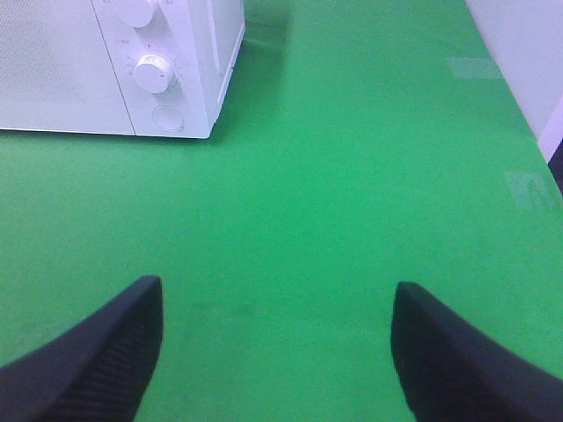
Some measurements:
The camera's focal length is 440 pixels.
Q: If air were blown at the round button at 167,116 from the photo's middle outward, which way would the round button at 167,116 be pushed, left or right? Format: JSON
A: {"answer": "left"}
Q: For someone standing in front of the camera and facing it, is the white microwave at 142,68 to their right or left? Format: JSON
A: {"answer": "right"}
